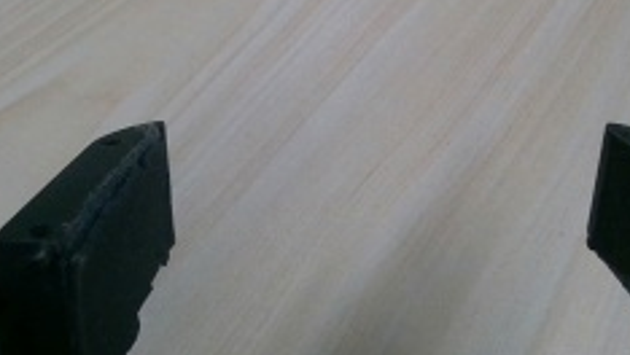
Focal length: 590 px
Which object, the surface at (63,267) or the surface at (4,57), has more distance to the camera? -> The surface at (4,57)
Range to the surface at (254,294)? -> About 151mm
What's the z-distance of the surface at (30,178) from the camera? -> About 163mm
